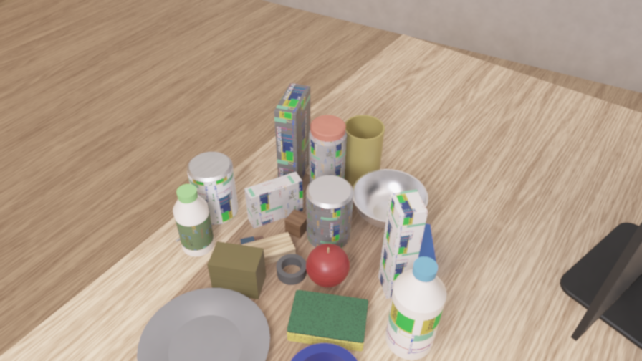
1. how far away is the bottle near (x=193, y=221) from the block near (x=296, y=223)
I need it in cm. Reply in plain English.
Around 17.1 cm.
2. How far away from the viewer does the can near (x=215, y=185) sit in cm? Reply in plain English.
Depth: 86.9 cm.
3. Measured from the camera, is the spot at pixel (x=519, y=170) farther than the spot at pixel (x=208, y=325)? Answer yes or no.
Yes.
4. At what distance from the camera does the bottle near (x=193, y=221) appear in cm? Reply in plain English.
82.9 cm or so.
